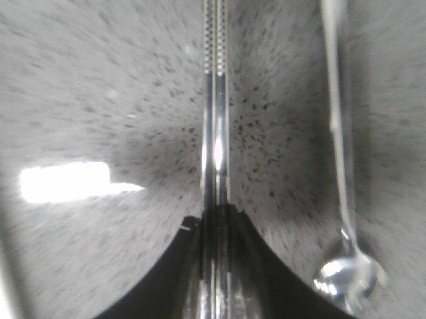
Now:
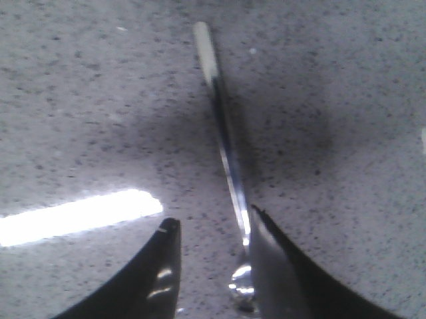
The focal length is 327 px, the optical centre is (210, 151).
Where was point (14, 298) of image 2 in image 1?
[49, 268]
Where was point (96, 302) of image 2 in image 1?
on the gripper
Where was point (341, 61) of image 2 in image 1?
out of view
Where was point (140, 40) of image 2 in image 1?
out of view
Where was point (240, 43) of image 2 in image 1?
out of view
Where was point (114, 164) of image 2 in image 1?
[185, 115]
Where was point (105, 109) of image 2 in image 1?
[181, 40]
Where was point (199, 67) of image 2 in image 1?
out of view
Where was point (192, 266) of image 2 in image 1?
hidden
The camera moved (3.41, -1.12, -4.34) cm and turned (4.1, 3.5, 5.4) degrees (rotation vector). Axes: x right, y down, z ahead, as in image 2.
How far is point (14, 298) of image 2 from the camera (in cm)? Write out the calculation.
In image 1: (49, 268)
Lens distortion: small
Corrected for the turn = (49, 268) rotated by (-4.1, -3.5, -5.4) degrees = (32, 316)
Disparity in x = 32 - 14 = 18 px
Pixels from centre = 32 - 210 = -178 px
Depth = (focal length * move right - pixels from centre * move ahead) / disparity = (327 * 3.41 - (-178) * (-4.34)) / 18 = (1115.07 - 772.52) / 18 = 342.55 / 18 = 19.0 cm
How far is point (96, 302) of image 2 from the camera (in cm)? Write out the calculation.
In image 1: it moves with the camera, so can't triangulate
Depth by eye: about 6.8 cm
